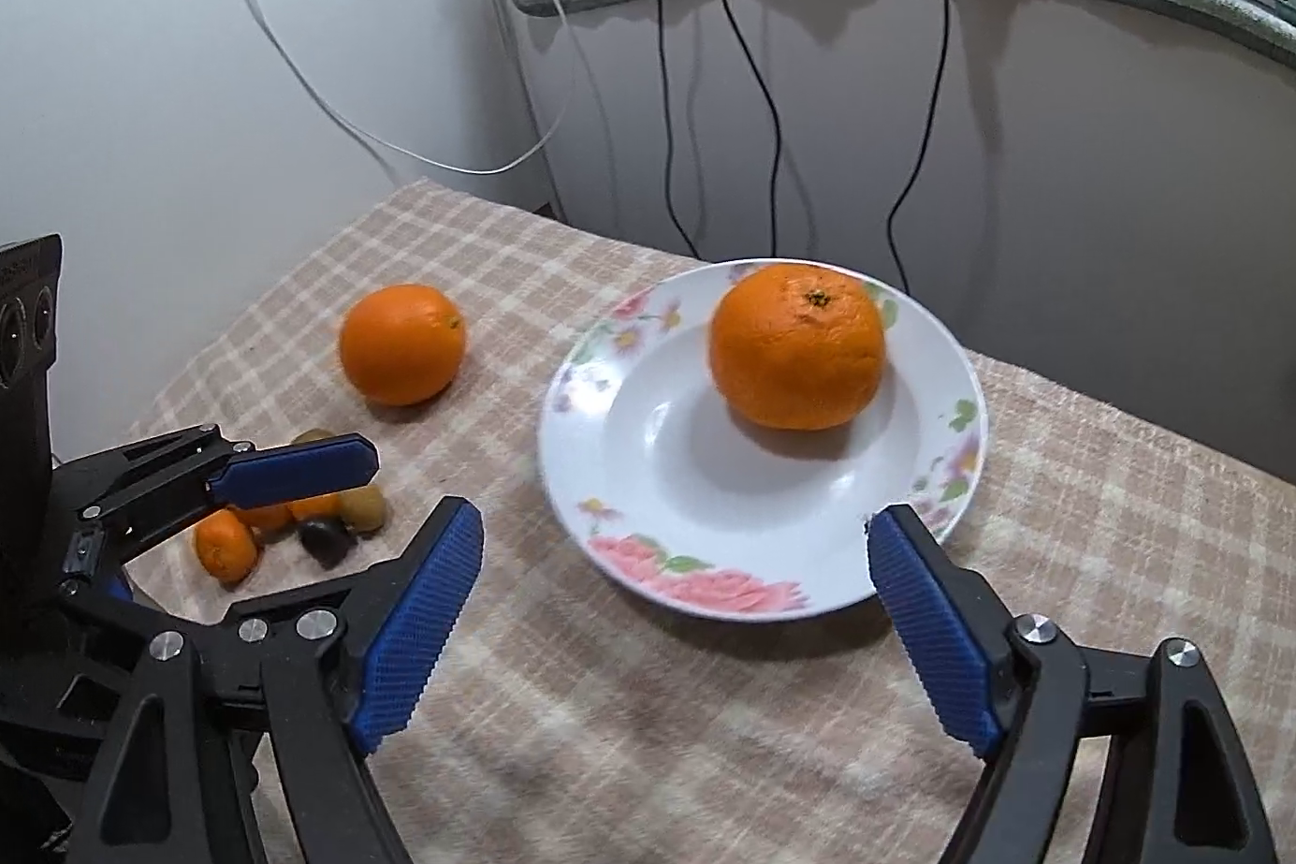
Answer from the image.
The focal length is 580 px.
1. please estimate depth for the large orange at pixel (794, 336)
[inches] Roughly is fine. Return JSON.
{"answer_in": 8}
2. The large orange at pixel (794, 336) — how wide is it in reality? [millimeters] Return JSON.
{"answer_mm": 69}
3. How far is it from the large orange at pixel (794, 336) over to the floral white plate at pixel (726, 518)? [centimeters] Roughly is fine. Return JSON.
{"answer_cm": 8}
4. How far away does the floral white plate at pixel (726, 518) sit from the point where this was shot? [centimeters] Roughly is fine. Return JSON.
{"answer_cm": 22}
